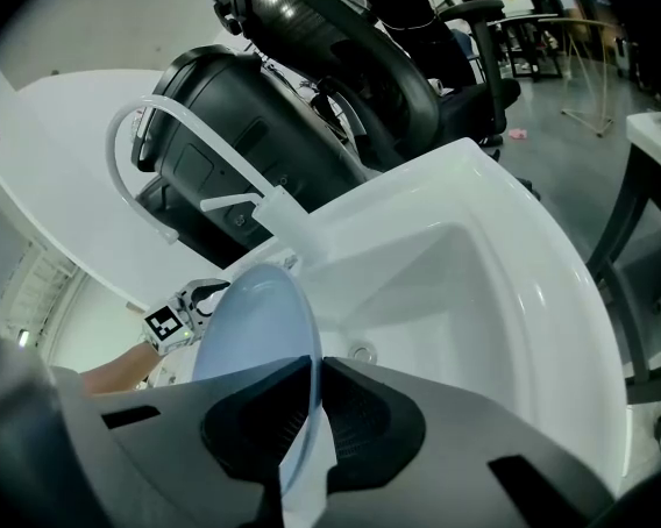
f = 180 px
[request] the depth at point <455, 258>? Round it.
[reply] The depth is 7 inches.
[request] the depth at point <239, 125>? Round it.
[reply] Depth: 15 inches.
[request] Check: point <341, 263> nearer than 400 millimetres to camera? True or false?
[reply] true
